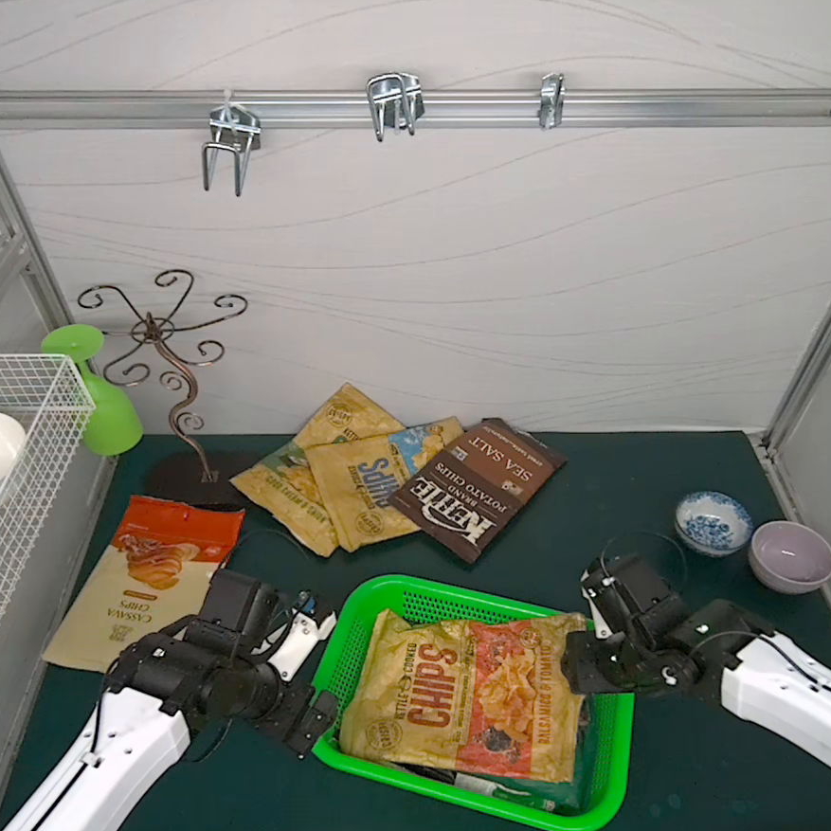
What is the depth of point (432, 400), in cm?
123.1
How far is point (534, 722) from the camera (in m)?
0.850
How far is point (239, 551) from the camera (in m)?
1.080
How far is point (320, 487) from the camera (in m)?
1.134
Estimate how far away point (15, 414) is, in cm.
73.7
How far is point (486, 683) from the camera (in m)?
0.901
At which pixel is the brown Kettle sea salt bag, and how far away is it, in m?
(472, 493), 1.134 m
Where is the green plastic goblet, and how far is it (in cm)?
(113, 428), 97.9 cm
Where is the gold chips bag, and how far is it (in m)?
(346, 430), 1.233 m
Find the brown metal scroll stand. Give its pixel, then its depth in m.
(176, 475), 1.165 m
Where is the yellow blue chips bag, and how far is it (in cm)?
(334, 500), 111.6 cm
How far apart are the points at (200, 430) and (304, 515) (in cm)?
20.7
